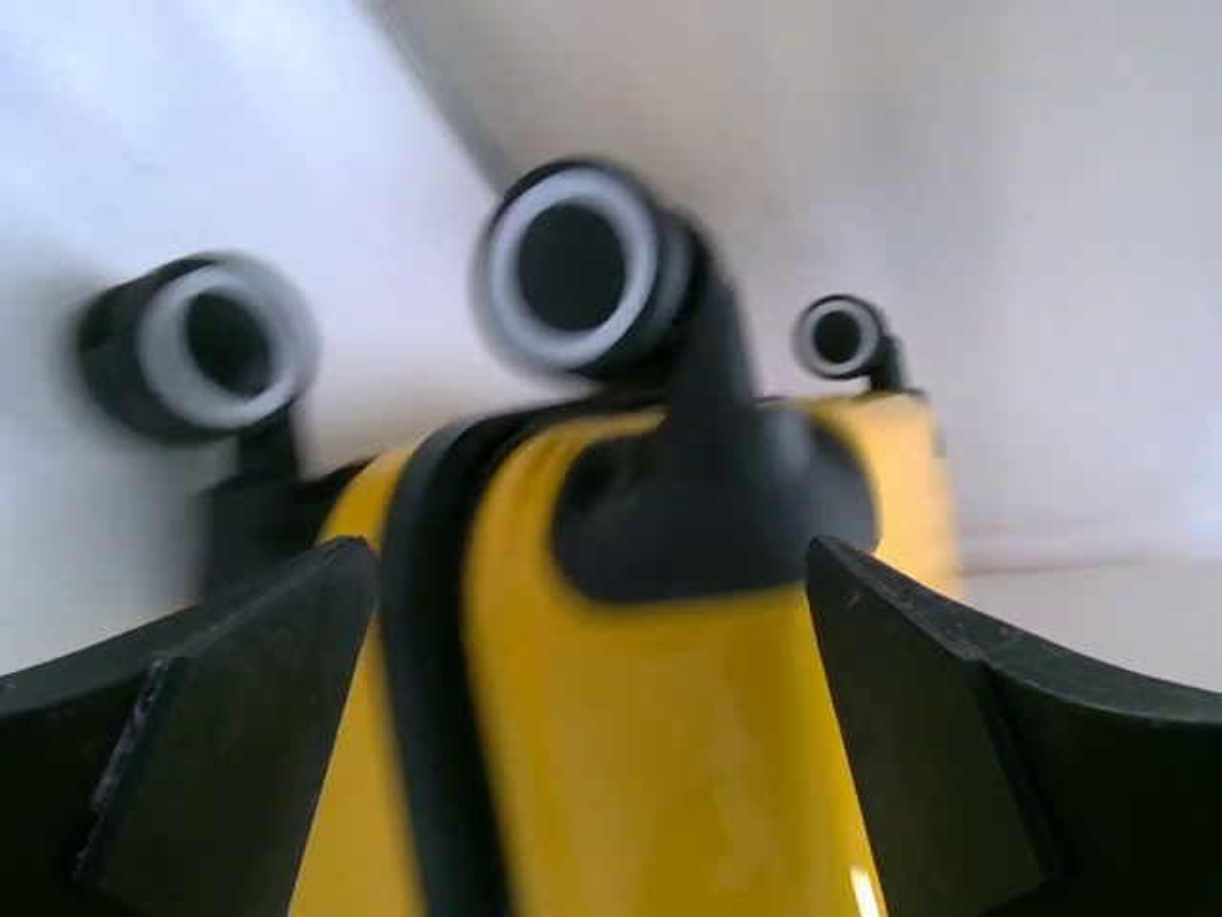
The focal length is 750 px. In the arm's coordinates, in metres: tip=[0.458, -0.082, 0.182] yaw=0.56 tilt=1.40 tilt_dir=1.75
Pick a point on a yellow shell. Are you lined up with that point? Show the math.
Yellow shell: pixel (631, 726)
Where the gripper would land, going straight down: (81, 592)
Error right in the picture: about 0.028 m
Error up in the picture: about -0.035 m
Picture right, in the arm's axes = (cos(yaw), sin(yaw)) = (cos(0.56), sin(0.56)) = (0.847, 0.531)
Picture up, in the arm's axes = (-sin(yaw), cos(yaw)) = (-0.531, 0.847)
Move = error right * picture right + error up * picture up = 0.028 * (0.847, 0.531) + (-0.035) * (-0.531, 0.847) = (0.042, -0.015) m
Target = tip + move = (0.458, -0.082) + (0.042, -0.015) = (0.500, -0.097) m
Distance to move = sqrt(0.042^2 + (-0.015)^2) = 0.045 m
Lined up (within 0.02 m)? 0.045 >= 0.02, so no
